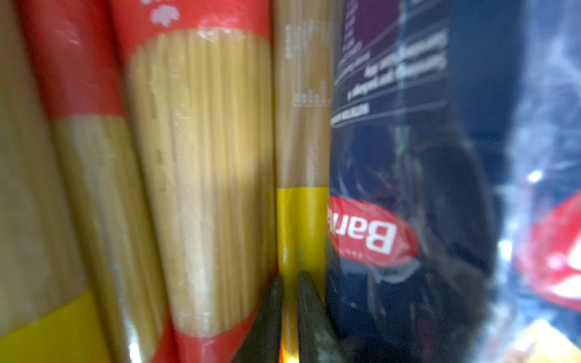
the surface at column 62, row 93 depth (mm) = 67
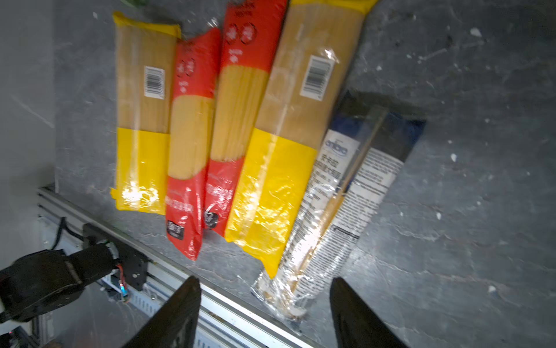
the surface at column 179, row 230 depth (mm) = 289
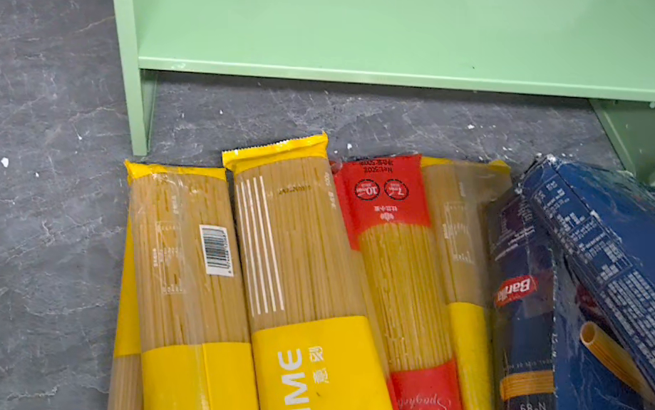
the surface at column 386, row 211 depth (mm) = 431
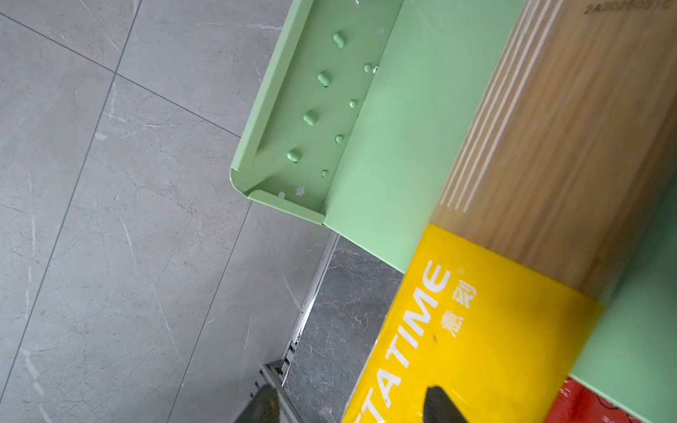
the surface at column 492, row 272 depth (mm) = 109
